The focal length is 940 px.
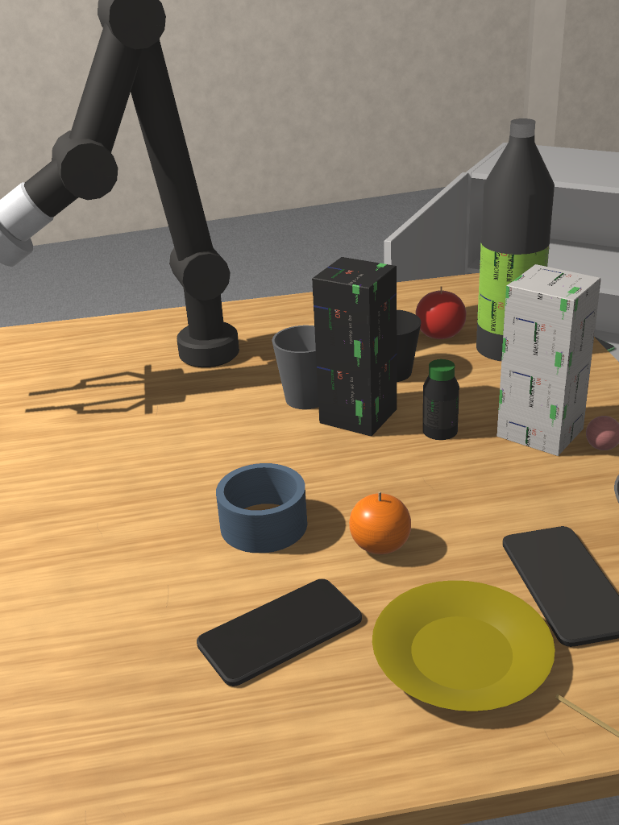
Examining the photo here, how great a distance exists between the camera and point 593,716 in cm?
75.4

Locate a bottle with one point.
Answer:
(512, 229)

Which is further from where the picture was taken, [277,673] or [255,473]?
[255,473]

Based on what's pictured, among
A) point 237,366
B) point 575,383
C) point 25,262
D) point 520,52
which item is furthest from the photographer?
point 520,52

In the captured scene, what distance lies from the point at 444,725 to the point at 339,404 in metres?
0.464

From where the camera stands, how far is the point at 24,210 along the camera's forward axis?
43.10 inches

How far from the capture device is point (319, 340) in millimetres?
1103

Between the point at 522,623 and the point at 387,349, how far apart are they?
1.298 feet

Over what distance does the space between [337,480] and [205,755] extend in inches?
15.23

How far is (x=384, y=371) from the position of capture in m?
1.124

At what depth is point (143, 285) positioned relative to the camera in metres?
3.887

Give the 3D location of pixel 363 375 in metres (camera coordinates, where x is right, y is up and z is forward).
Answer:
(0.062, 0.044, 1.095)

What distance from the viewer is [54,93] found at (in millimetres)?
4067

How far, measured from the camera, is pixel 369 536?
36.02 inches

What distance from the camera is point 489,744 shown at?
0.740m

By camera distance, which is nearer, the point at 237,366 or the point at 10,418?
the point at 10,418

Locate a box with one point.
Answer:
[355,344]

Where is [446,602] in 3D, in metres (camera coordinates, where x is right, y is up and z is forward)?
(0.126, -0.175, 0.866)

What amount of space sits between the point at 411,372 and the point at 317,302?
23.2cm
